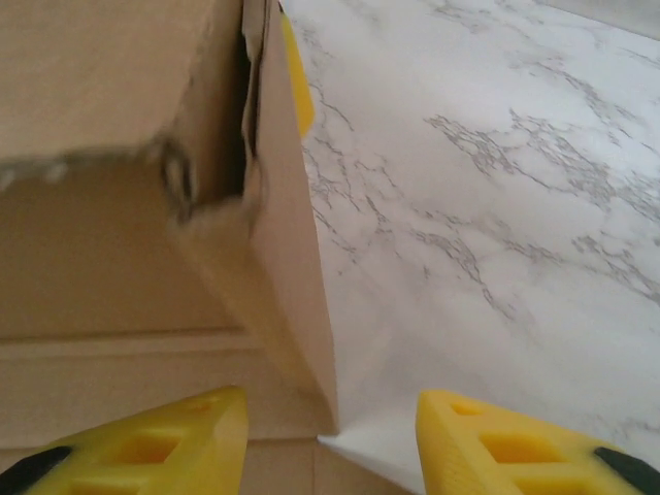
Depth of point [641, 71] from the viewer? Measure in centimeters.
Roughly 27.9 centimeters
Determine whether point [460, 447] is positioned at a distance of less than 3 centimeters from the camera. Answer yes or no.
No
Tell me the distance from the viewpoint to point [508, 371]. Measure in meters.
Roughly 0.181 meters
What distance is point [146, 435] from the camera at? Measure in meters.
Roughly 0.071 meters
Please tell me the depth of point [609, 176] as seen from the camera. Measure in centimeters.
Roughly 23.3 centimeters
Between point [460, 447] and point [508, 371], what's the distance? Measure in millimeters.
Roughly 133 millimeters
